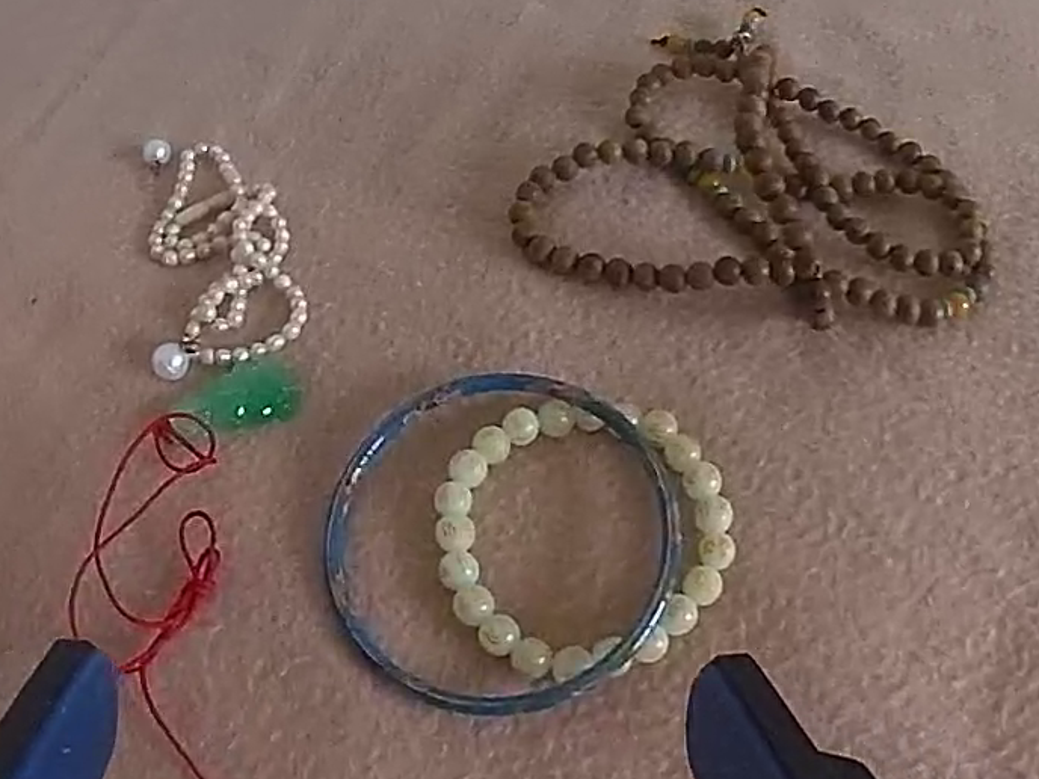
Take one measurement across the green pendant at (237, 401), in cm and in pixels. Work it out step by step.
True size ≈ 2.5 cm
Endpoints: (193, 415), (298, 383)
Size in the image = √((298 − 193)² + (415 − 383)²) = 110 px
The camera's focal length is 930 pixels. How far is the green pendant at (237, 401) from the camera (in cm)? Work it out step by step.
Distance from the camera = focal length × true size ÷ size in the image = 930 × 2.5 ÷ 110 = 21.1 cm
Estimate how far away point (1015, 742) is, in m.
0.14
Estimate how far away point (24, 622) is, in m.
0.19
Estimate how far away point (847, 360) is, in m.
0.19
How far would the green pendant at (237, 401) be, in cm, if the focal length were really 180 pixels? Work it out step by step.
Distance from the camera = focal length × true size ÷ size in the image = 180 × 2.5 ÷ 110 = 4.1 cm
